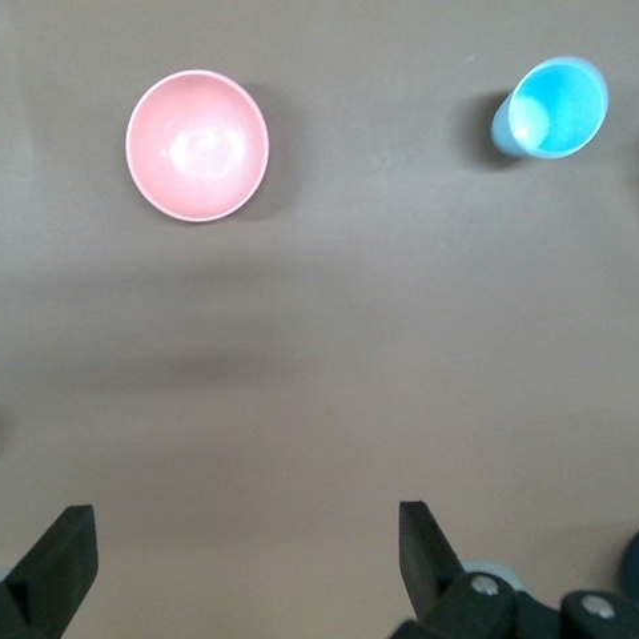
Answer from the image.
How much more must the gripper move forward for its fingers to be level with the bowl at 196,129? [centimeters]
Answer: about 37.5 cm
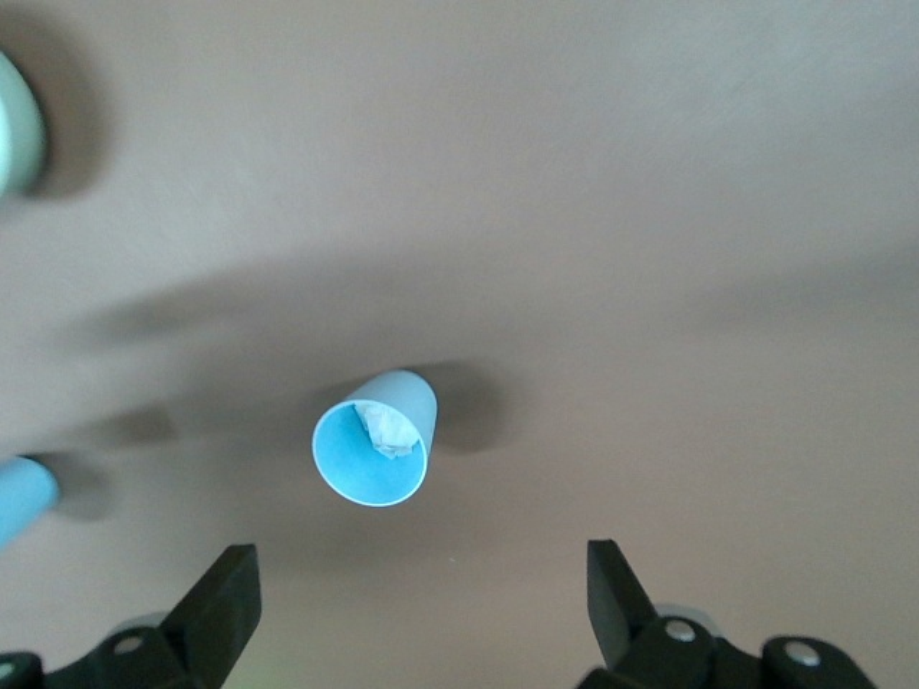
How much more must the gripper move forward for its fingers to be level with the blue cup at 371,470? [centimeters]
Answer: about 20.6 cm
